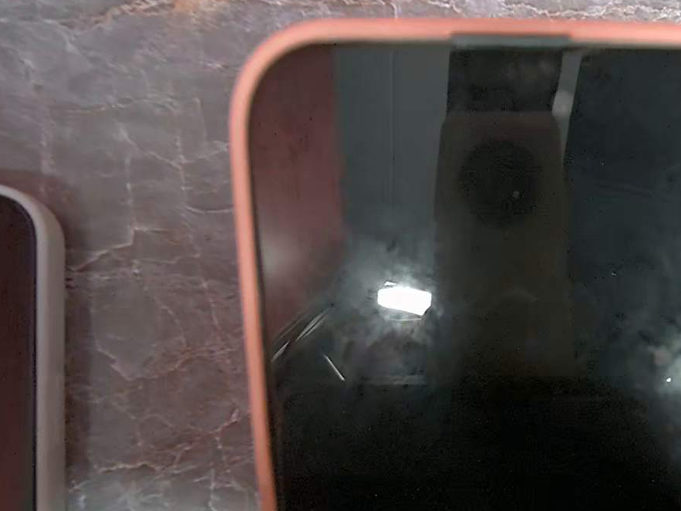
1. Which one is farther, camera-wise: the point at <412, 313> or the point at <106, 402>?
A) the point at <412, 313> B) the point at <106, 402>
B) the point at <106, 402>
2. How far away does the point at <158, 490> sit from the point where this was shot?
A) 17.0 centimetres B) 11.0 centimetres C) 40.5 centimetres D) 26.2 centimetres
A) 17.0 centimetres
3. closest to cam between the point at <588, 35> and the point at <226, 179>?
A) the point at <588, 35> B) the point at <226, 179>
A) the point at <588, 35>
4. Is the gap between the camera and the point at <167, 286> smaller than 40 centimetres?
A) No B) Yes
B) Yes
